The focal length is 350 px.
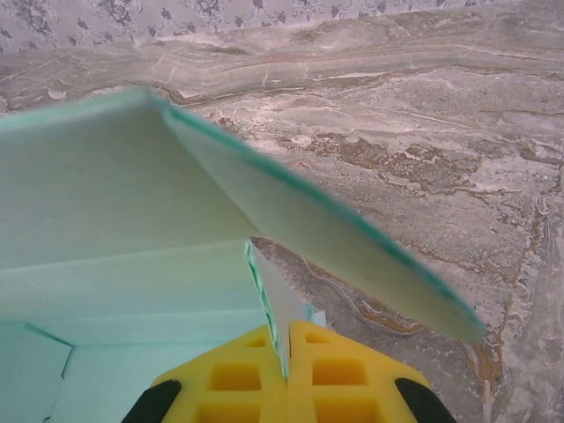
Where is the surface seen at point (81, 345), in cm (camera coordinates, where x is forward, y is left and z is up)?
(19.3, 11.4, -7.6)

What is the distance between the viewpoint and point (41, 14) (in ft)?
1.414

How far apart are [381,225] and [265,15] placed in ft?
1.048

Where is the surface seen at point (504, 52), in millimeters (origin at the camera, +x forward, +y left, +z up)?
(303, -197, 142)

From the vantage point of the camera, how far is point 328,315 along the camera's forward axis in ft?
0.627

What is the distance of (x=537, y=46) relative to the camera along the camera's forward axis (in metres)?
0.301

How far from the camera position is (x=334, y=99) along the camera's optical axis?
30.0 cm

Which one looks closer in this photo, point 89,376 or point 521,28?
point 89,376

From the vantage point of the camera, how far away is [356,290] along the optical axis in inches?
7.77

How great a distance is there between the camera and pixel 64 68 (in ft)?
1.342

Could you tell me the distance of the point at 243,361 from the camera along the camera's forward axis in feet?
0.237

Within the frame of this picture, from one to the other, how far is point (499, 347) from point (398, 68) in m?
0.245

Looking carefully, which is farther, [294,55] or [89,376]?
[294,55]

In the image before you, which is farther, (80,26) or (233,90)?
(80,26)

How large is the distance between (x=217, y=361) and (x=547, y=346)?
17.5 cm

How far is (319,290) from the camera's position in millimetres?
201

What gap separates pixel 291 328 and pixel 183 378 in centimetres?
3.0
